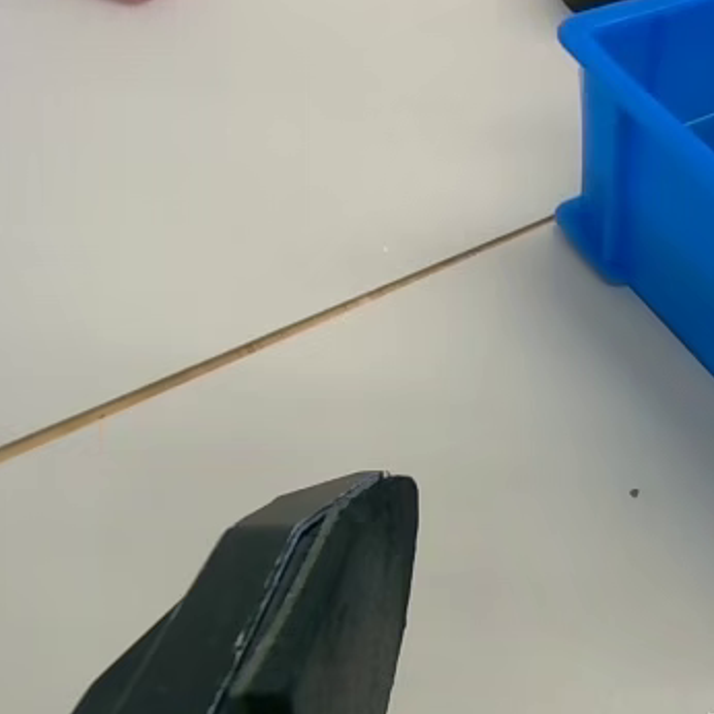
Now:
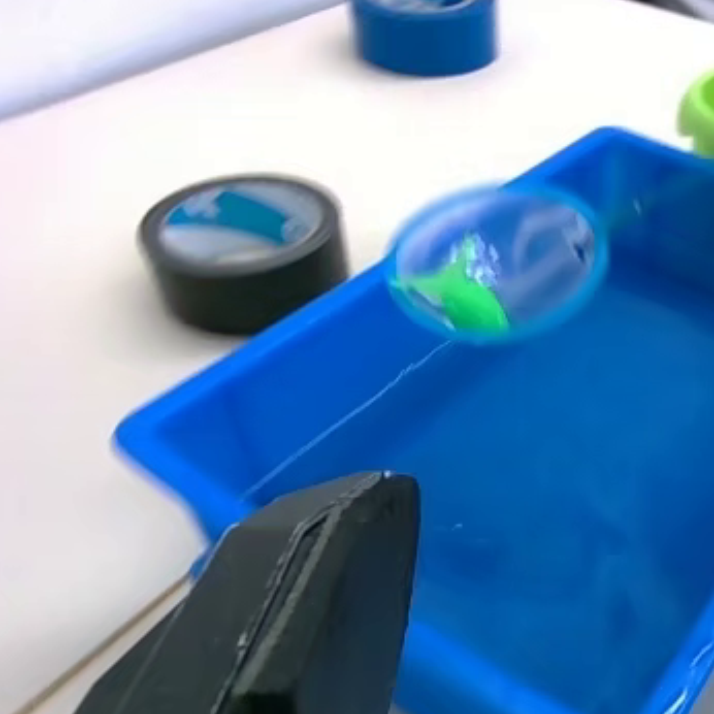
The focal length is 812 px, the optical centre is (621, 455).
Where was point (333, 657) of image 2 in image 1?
on the gripper
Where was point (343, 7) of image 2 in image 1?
out of view
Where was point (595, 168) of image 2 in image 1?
out of view
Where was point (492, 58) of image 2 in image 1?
out of view
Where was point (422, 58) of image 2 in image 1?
out of view
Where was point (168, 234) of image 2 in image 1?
out of view
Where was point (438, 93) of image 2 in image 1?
out of view
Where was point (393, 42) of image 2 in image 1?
out of view
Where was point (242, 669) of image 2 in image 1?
on the gripper
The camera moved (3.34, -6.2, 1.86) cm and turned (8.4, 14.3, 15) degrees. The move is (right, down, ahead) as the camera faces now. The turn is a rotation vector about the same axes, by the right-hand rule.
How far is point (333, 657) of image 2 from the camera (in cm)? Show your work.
In image 1: it moves with the camera, so can't triangulate
Depth ≈ 6.4 cm
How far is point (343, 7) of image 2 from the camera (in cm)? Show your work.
In image 1: out of view, so can't triangulate
Depth ≈ 68.4 cm
